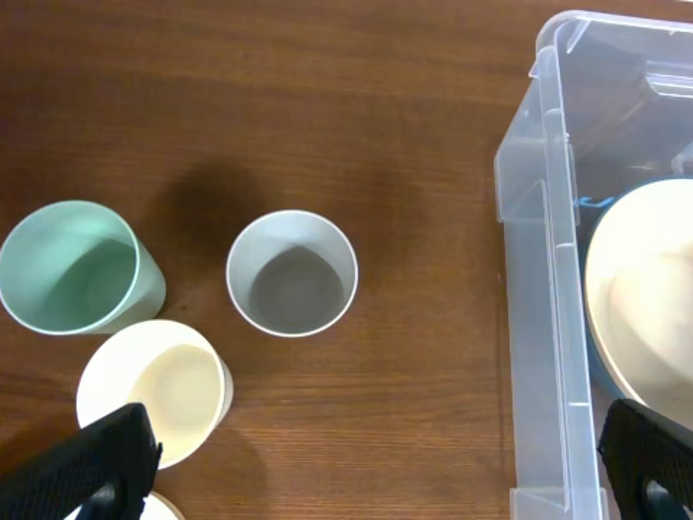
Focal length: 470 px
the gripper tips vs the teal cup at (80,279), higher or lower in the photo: Lower
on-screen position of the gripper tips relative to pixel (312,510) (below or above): Above
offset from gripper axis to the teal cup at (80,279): Left: 8.4 inches, down: 3.3 inches
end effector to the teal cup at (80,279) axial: 8.6 inches
